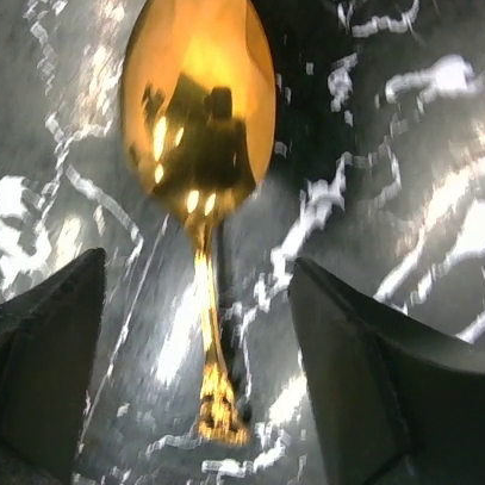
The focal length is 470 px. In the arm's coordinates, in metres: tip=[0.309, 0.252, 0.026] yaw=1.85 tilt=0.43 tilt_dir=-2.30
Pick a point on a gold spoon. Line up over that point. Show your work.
Gold spoon: pixel (197, 74)
Going straight down, the gripper lands at: (194, 260)
Offset right in the image ≈ 0.003 m
Offset up in the image ≈ 0.060 m
Image right, in the arm's axes = (cos(yaw), sin(yaw)) = (cos(1.85), sin(1.85)) = (-0.276, 0.961)
Image up, in the arm's axes = (-sin(yaw), cos(yaw)) = (-0.961, -0.276)
Move = offset right × image right + offset up × image up = 0.003 × (-0.276, 0.961) + 0.060 × (-0.961, -0.276) = (-0.058, -0.014) m
Target = tip + move = (0.309, 0.252) + (-0.058, -0.014) = (0.251, 0.238) m
Distance to move = √((-0.058)² + (-0.014)²) = 0.060 m
Lined up already (within 0.02 m)? 0.060 ≥ 0.02, so no
